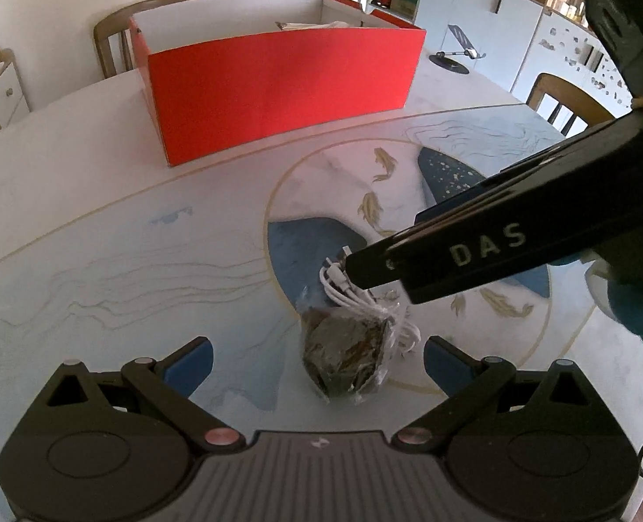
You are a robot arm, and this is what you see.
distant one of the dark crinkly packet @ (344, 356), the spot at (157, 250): the spot at (157, 250)
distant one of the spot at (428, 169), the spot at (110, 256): the spot at (428, 169)
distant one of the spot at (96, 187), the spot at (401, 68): the spot at (401, 68)
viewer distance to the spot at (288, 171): 27.1 centimetres
